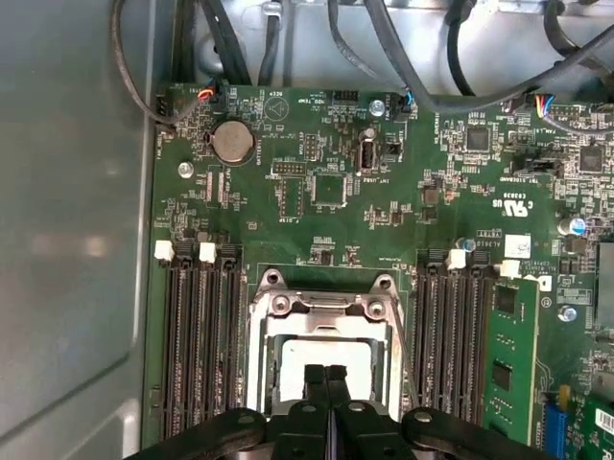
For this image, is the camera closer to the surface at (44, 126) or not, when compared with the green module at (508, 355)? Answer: yes
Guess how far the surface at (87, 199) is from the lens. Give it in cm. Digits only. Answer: 14.0
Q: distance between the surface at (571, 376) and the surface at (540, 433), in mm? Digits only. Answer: 33
